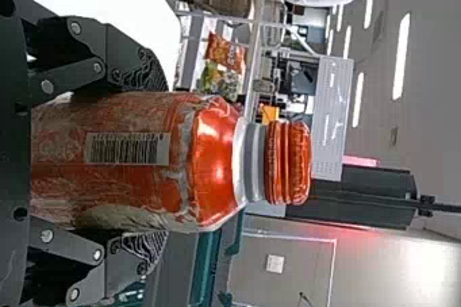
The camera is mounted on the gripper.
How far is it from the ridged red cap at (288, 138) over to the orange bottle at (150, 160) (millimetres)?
approximately 60mm
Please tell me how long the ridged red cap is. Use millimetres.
approximately 37mm
